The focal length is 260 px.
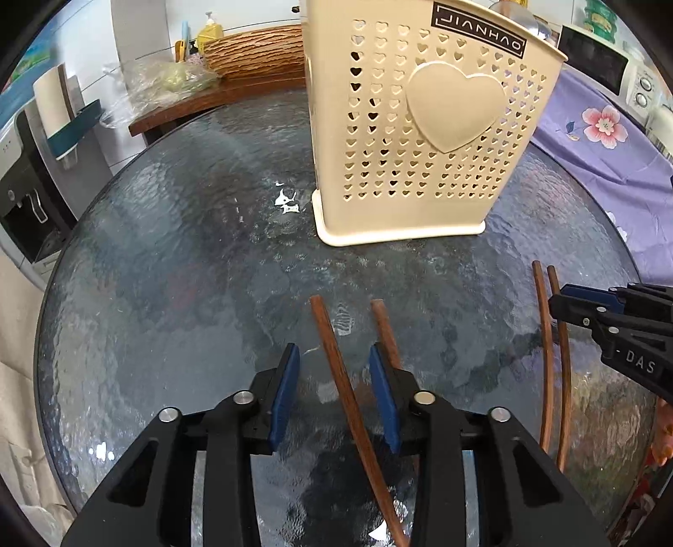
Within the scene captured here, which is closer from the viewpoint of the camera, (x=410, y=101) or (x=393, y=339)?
(x=410, y=101)

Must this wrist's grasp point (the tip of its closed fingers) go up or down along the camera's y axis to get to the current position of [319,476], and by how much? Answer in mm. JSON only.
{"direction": "down", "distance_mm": 56}

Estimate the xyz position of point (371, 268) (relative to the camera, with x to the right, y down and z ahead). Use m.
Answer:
(0.022, -0.009, 0.161)

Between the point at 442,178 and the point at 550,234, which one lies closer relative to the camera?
the point at 442,178

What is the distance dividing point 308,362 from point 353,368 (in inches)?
0.91

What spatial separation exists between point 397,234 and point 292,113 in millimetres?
277

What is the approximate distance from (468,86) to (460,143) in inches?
1.34

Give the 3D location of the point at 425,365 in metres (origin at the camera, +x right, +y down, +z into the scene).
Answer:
(0.048, 0.044, 0.127)

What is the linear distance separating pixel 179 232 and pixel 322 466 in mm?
194

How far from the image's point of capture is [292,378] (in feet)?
0.346

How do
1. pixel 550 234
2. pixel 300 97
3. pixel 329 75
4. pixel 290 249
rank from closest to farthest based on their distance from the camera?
pixel 329 75
pixel 290 249
pixel 550 234
pixel 300 97

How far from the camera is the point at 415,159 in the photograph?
0.120 meters

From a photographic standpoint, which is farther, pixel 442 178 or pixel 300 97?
pixel 300 97

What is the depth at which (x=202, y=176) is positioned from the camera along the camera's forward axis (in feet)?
0.734

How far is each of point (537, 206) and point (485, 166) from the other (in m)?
0.160

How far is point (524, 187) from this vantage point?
23.1 cm

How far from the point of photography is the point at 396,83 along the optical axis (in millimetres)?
81

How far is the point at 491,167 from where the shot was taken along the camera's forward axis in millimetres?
129

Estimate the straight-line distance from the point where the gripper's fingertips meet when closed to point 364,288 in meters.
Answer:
0.042

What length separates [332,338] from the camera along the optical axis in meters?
0.135

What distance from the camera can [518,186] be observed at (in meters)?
0.230

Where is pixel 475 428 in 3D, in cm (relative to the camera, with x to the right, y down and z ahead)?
(4.3, 4.5, 6.3)

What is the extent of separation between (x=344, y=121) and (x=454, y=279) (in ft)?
0.384

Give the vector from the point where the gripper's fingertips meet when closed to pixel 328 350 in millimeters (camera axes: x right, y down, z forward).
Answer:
(-4, 1, 1)

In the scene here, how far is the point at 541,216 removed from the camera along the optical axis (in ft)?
0.670

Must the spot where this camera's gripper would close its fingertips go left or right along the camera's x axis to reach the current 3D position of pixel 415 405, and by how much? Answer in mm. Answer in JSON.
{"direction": "right", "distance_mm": 25}

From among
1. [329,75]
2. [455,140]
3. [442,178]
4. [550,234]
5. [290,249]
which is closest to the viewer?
[329,75]
